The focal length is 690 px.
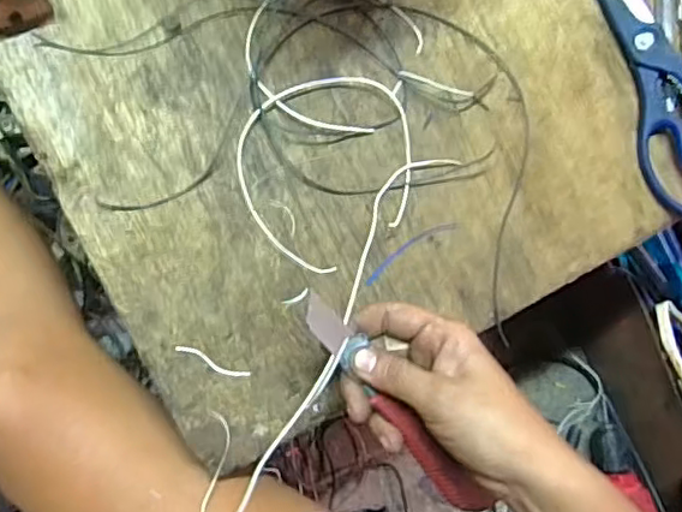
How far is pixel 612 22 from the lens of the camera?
0.500 meters

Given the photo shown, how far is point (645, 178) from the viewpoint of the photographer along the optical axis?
1.629ft

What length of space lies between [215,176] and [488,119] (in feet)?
0.617

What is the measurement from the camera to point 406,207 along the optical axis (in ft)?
1.501

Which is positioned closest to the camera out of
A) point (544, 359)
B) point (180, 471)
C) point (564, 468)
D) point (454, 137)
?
point (564, 468)

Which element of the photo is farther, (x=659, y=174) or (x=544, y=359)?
(x=544, y=359)

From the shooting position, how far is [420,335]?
0.379 metres

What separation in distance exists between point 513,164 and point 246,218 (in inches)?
7.29

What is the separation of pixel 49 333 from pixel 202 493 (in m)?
0.151

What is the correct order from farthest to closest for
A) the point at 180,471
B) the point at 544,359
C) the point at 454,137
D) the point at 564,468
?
the point at 544,359 > the point at 454,137 > the point at 180,471 > the point at 564,468

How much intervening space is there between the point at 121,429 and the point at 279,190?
181 millimetres

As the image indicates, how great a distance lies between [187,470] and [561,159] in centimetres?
32.1

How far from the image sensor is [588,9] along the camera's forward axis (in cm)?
50.0

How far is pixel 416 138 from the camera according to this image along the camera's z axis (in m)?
0.466

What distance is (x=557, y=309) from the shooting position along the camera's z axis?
0.793 meters

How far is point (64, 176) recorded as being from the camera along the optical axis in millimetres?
411

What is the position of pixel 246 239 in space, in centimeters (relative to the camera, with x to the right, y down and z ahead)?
(-6.0, -1.0, 43.2)

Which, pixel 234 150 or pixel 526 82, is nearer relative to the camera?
pixel 234 150

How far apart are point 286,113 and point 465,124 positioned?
122 mm

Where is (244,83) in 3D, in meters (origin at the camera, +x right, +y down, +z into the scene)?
(-0.062, -0.109, 0.443)

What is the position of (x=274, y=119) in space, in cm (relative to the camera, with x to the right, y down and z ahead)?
(-4.3, -8.7, 44.4)

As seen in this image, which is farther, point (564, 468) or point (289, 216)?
point (289, 216)

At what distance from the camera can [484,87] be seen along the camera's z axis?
1.574 ft
